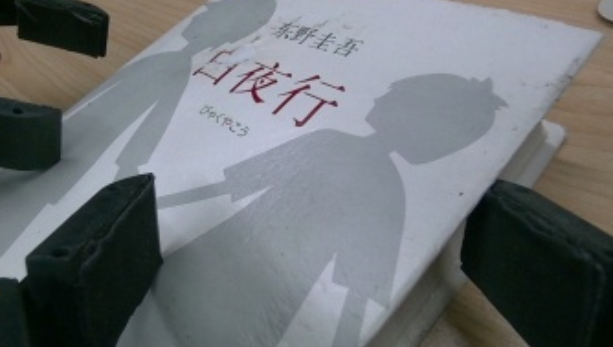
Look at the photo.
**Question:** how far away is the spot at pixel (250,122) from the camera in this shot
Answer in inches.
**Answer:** 4.6in.

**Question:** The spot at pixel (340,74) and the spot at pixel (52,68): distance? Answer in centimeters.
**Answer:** 23.1cm.

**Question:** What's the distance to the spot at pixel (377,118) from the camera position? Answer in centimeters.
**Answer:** 10.8cm.

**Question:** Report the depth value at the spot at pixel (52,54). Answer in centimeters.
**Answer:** 26.9cm.

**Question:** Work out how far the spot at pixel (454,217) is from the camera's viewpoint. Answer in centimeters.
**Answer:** 7.9cm.

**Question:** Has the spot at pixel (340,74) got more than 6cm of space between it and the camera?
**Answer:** Yes.

